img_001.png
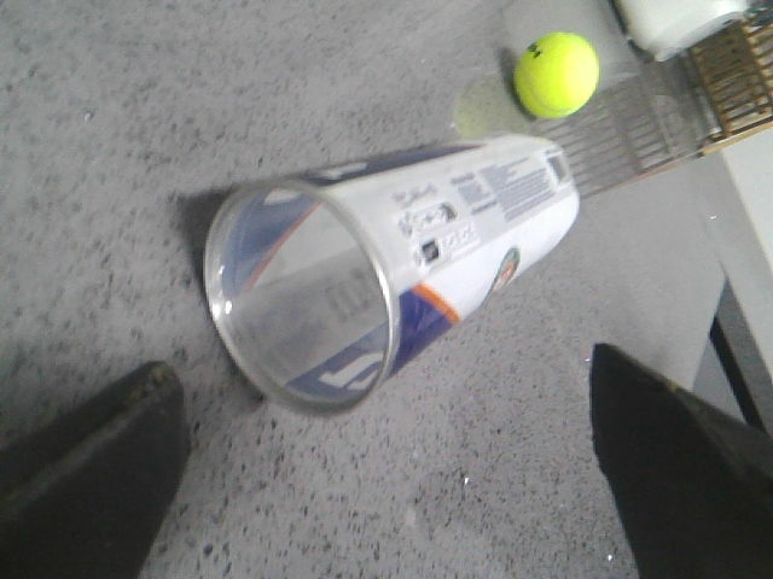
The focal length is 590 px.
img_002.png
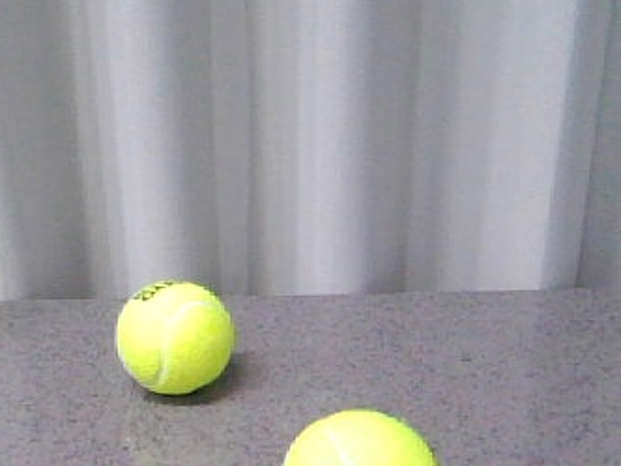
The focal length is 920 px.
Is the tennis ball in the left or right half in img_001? right
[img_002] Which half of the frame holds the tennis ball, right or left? left
